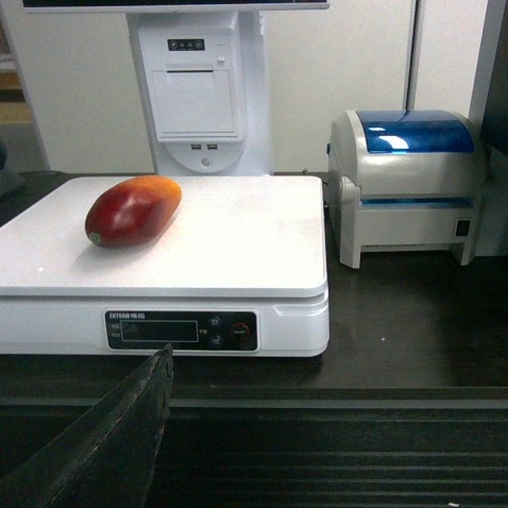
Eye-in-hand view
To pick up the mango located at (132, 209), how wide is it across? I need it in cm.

About 6.3 centimetres

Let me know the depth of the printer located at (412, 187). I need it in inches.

About 19.6 inches

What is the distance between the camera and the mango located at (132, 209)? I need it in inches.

About 15.3 inches

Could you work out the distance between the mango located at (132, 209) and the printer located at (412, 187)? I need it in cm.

About 30.5 centimetres

